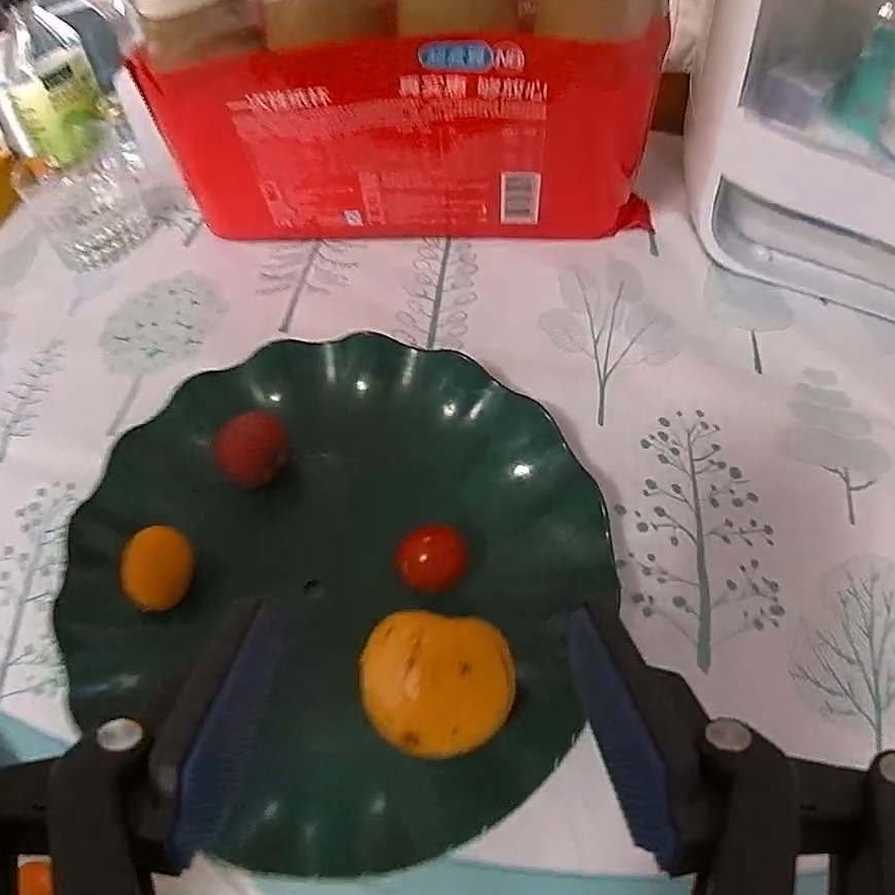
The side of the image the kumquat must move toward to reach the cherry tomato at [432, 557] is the right.
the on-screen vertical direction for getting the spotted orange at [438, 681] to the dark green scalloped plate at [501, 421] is up
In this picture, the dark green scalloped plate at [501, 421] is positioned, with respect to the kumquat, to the right.
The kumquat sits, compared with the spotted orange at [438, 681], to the left in the photo.
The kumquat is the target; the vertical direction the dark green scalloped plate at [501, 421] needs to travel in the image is down.
